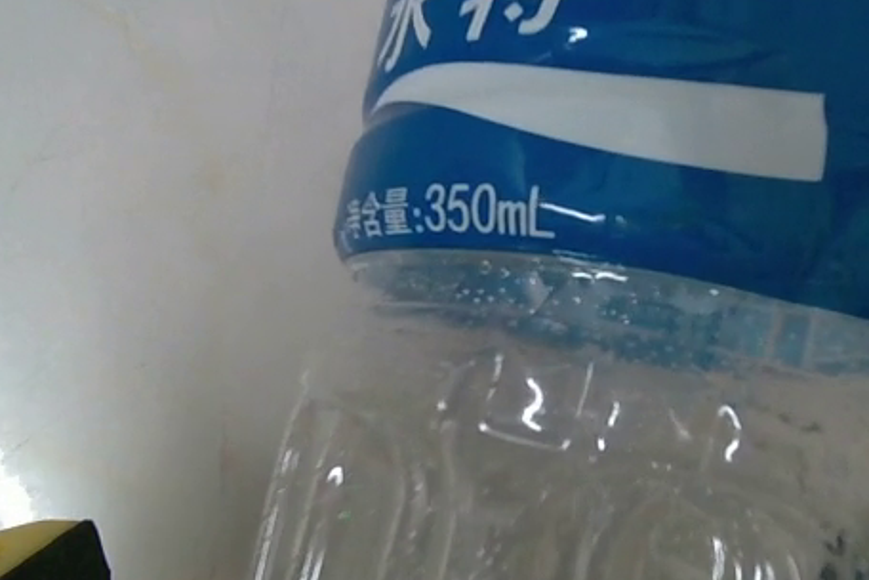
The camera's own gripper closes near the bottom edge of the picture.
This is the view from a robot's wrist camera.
how much do i slide the jaws over and up or down so they're lined up on the blue-label bottle at pixel (645, 216)
Slide 1.5 centimeters to the right and 5.0 centimeters up.
For this image, determine the depth of the blue-label bottle at pixel (645, 216).
6.1 centimeters or so.
